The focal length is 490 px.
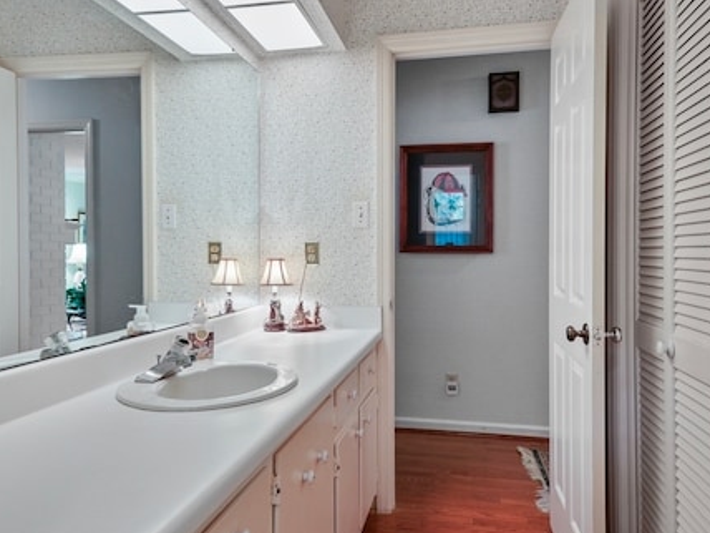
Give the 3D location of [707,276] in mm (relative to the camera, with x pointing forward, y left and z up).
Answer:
(1153, -838, -23)

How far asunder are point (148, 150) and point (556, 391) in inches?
69.4

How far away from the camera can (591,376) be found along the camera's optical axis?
147 cm

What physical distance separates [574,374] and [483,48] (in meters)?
1.42

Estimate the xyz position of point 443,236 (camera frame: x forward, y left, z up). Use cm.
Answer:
(315, -58, 20)

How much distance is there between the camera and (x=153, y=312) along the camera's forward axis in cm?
152

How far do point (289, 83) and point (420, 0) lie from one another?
2.30ft

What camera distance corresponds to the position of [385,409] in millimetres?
2255

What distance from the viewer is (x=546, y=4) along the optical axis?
2073 millimetres

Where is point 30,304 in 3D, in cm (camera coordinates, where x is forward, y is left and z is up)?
(103, 69, -8)

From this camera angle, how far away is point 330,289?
226cm

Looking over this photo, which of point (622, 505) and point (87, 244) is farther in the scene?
point (622, 505)

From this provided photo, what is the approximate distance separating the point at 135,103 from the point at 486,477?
2.35m

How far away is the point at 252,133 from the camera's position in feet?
7.35

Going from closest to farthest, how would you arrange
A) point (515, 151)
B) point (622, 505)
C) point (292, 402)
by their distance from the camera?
point (292, 402), point (622, 505), point (515, 151)

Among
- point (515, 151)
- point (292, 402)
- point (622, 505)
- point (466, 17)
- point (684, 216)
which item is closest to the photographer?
point (292, 402)

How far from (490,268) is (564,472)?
4.87 ft

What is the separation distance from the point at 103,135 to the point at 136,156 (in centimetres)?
20

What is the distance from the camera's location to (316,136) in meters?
2.25

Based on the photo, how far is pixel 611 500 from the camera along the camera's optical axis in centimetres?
169

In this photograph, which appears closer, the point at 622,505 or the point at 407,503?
the point at 622,505

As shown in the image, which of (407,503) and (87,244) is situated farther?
(407,503)

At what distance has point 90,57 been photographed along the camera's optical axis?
1206 millimetres
